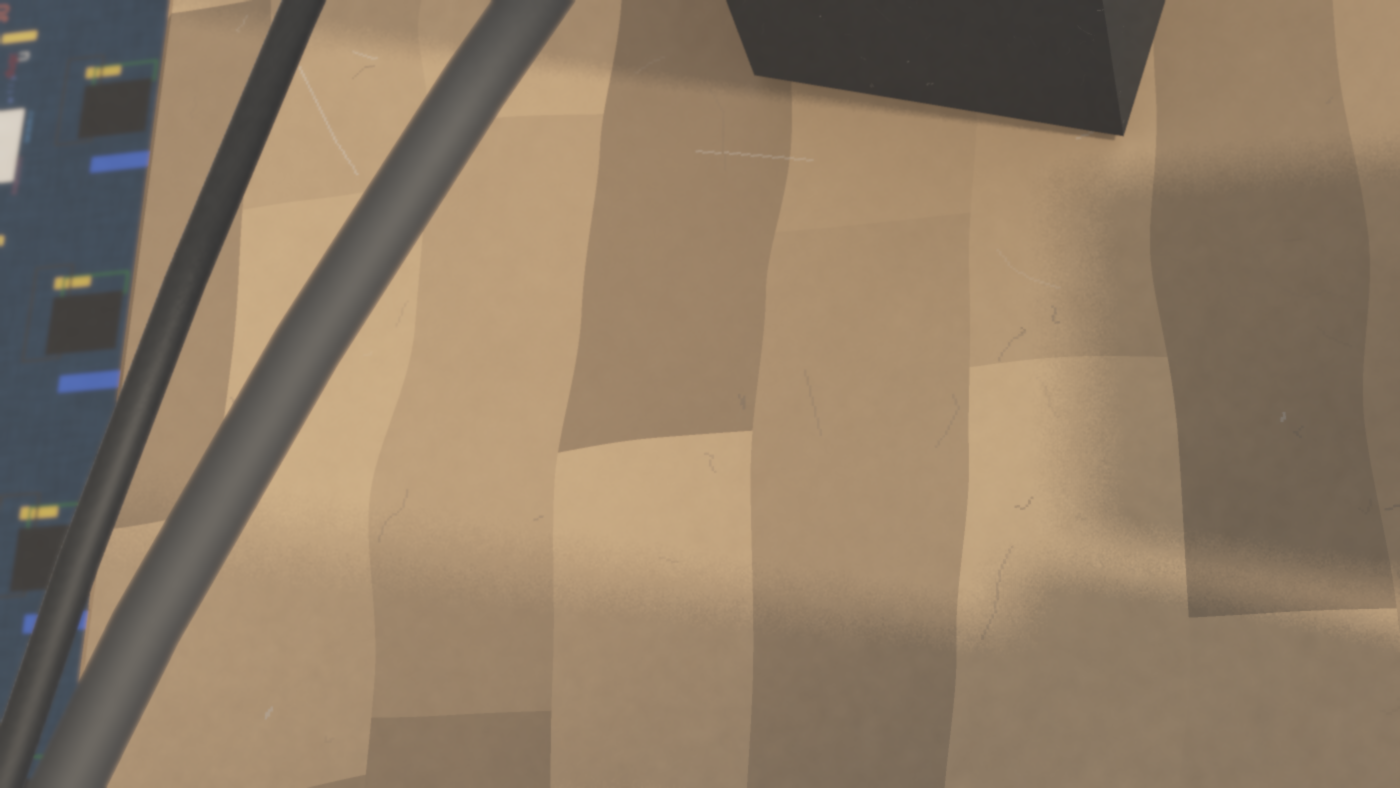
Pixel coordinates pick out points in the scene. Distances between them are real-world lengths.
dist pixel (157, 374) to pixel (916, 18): 271 millimeters
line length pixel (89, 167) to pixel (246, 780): 1188 millimeters
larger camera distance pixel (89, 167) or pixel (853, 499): Pixel (89, 167)
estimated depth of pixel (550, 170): 537 millimeters
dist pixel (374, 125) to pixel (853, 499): 143 millimeters
